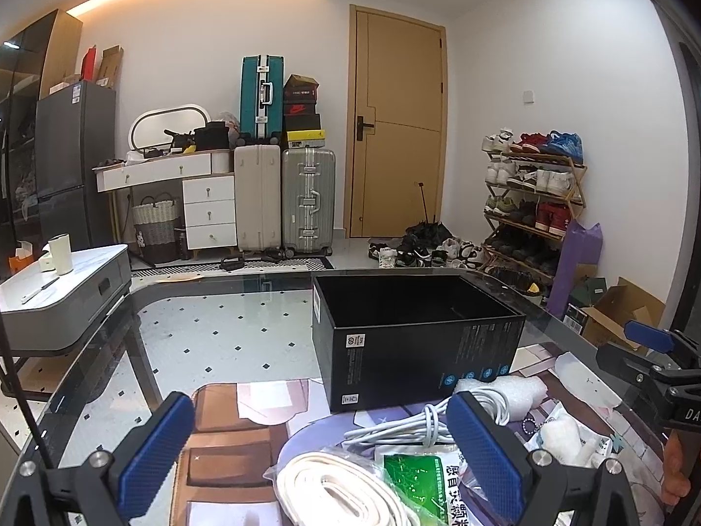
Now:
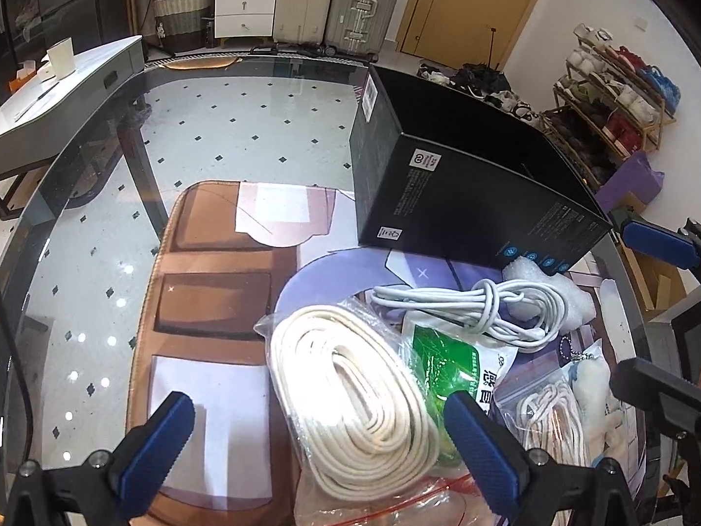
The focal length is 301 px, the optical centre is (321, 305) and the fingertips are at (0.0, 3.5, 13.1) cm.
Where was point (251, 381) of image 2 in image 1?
[266, 513]
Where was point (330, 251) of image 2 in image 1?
[310, 421]
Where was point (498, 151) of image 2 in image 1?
[428, 306]
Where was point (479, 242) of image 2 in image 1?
[422, 383]
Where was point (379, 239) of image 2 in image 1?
[344, 405]
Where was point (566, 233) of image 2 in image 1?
[487, 344]
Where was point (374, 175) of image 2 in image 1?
[328, 361]
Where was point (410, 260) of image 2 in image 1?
[372, 414]
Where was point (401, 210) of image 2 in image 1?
[352, 380]
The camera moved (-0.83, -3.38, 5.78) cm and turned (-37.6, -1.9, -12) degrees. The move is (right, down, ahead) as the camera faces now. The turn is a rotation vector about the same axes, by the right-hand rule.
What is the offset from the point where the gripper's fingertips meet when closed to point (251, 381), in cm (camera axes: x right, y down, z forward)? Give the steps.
In image 1: (266, 513)
Lens distortion: too large to triangulate
Estimated depth ≈ 13.2 cm
Right of the camera ≈ -3.2 cm
Down from the camera ≈ 3.5 cm
From the fingertips = (right, down, depth) - fingertips = (-3.2, 3.5, 13.2) - (0.0, 3.5, 13.1) = (-3.2, 0.0, 0.1) cm
Between the fingers? maybe
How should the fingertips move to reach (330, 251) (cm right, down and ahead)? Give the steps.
In image 1: (310, 421)
Lens distortion: too large to triangulate
Estimated depth ≈ 16.9 cm
Right of the camera = (x - centre x) × depth / focal length = (330 - 321) × 16.9 / 301 = 0.5 cm
Down from the camera = (y - centre y) × depth / focal length = (251 - 305) × 16.9 / 301 = -3.0 cm
From the fingertips = (right, down, depth) - fingertips = (0.5, -3.0, 16.9) - (0.0, 3.5, 13.1) = (0.5, -6.5, 3.8) cm
Between the fingers? no
